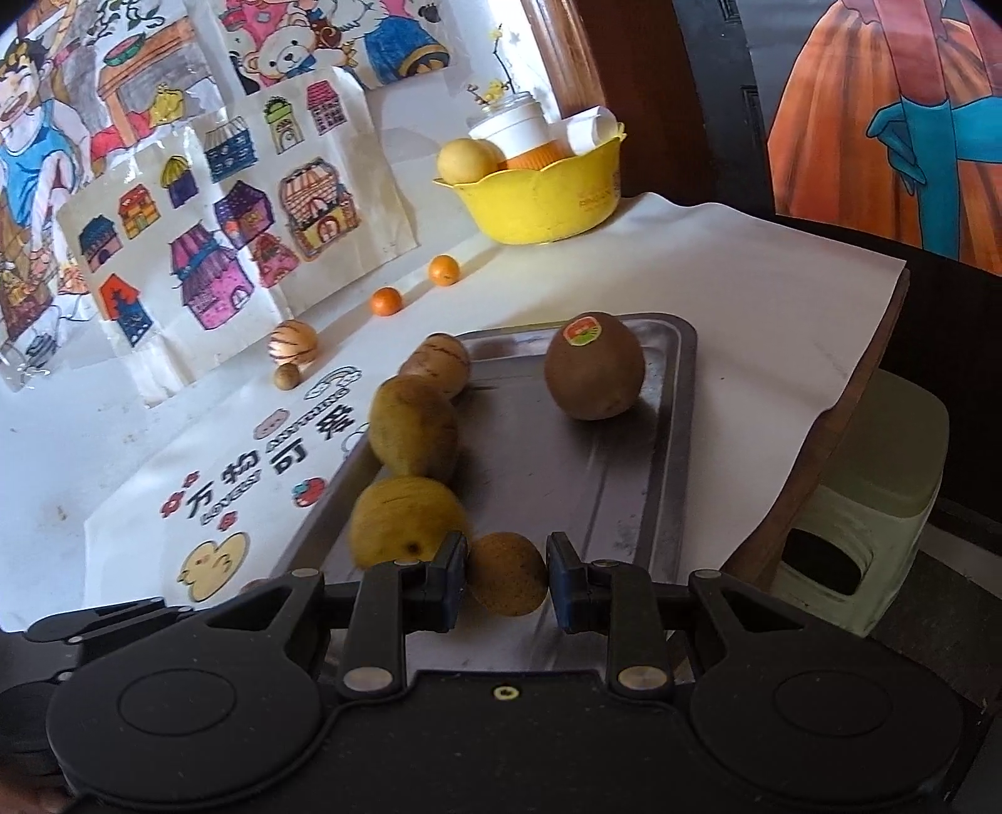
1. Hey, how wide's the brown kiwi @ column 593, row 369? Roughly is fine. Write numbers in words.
fifty-three millimetres
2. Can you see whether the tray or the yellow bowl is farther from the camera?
the yellow bowl
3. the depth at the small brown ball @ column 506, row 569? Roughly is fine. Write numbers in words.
one hundred thirty-one millimetres
